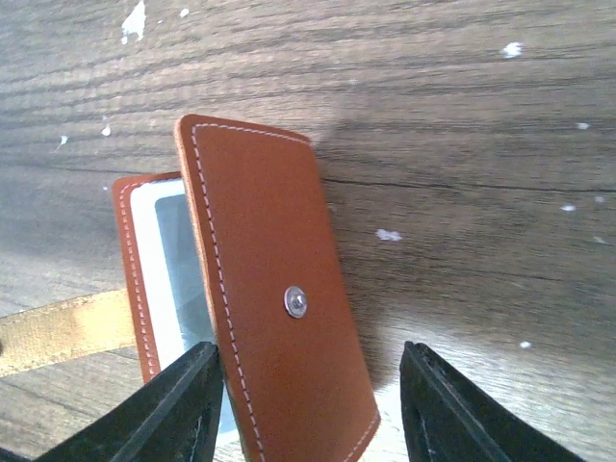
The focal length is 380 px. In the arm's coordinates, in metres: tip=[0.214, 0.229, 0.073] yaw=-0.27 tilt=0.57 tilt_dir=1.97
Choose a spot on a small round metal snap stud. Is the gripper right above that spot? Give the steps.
Small round metal snap stud: pixel (296, 301)
Spot straight below the gripper: (356, 326)
Offset right in the image ≈ -0.012 m
Offset up in the image ≈ 0.013 m
Image right, in the arm's axes = (cos(yaw), sin(yaw)) = (cos(-0.27), sin(-0.27)) = (0.964, -0.267)
Image up, in the arm's axes = (-sin(yaw), cos(yaw)) = (0.267, 0.964)
Move = offset right × image right + offset up × image up = -0.012 × (0.964, -0.267) + 0.013 × (0.267, 0.964) = (-0.008, 0.016) m
Target = tip + move = (0.214, 0.229) + (-0.008, 0.016) = (0.206, 0.245) m
Length of the move = √((-0.008)² + 0.016²) = 0.018 m
Lined up (within 0.02 m)? 0.018 < 0.02, so yes
